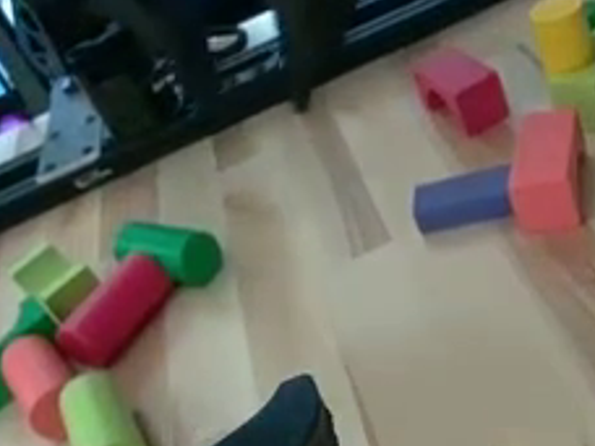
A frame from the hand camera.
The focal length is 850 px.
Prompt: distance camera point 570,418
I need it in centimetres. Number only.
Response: 31.0

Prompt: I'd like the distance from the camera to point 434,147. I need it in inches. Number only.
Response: 19.6

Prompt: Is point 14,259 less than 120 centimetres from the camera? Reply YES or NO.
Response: YES.

